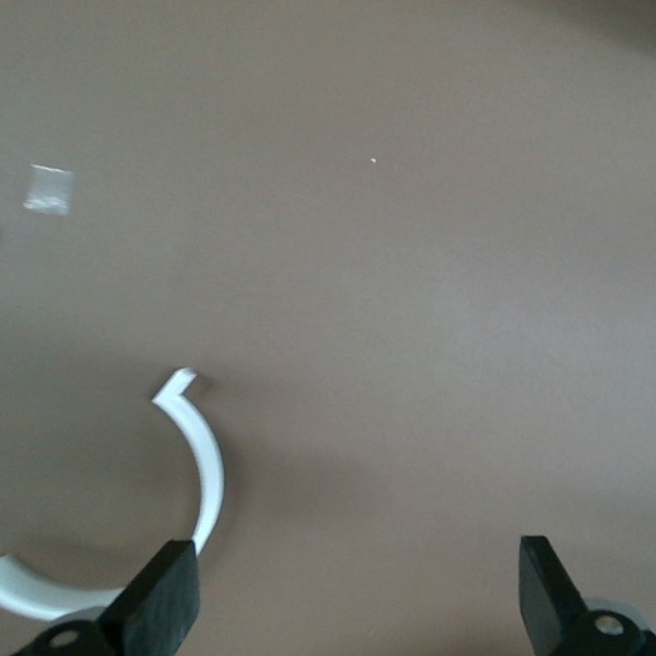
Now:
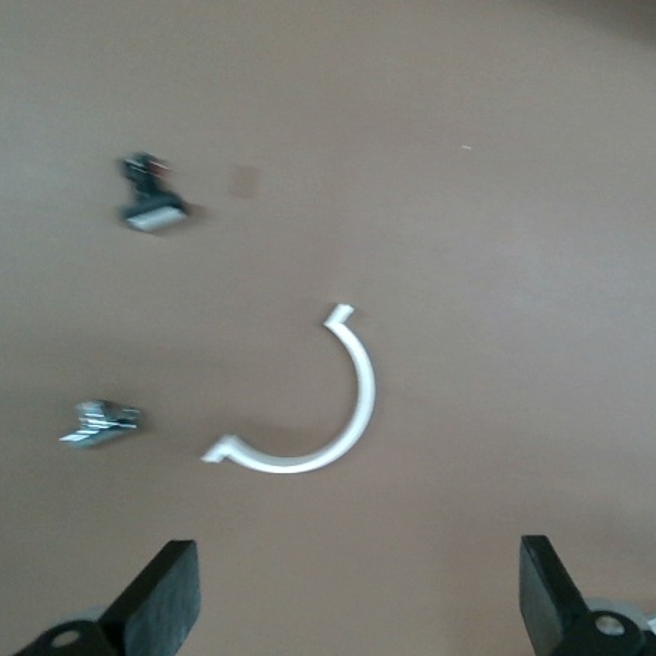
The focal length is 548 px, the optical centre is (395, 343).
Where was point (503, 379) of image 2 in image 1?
[413, 482]
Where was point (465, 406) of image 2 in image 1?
[357, 519]
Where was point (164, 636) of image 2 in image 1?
on the gripper
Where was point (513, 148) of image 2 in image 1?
[436, 164]
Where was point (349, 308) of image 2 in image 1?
[193, 375]
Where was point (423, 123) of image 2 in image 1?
[310, 123]
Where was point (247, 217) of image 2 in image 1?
[48, 240]
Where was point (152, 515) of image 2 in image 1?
out of view
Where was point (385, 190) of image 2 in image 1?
[252, 212]
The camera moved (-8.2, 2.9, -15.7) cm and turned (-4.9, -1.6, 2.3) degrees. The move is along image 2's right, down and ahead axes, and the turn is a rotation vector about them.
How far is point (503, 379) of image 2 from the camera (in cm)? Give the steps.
Same point in image 1: (413, 482)
Lens distortion: small
With the camera's turn undone = (413, 482) rotated by (4.9, 1.6, -2.3) degrees = (432, 432)
Parallax in x = 432 - 503 = -71 px
Pixels from centre = 432 - 395 = 37 px
Depth = (focal length * move right - pixels from centre * move ahead) / parallax = (548 * (-8.2) - 37 * (-15.7)) / (-71) = (-4493.6 - (-580.9)) / (-71) = -3912.7 / (-71) = 55.1 cm
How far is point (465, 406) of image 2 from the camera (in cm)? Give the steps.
Same point in image 1: (357, 519)
Lens distortion: small
With the camera's turn undone = (357, 519) rotated by (4.9, 1.6, -2.3) degrees = (379, 469)
Parallax in x = 379 - 465 = -86 px
Pixels from centre = 379 - 395 = -16 px
Depth = (focal length * move right - pixels from centre * move ahead) / parallax = (548 * (-8.2) - (-16) * (-15.7)) / (-86) = (-4493.6 - 251.2) / (-86) = -4744.8 / (-86) = 55.2 cm
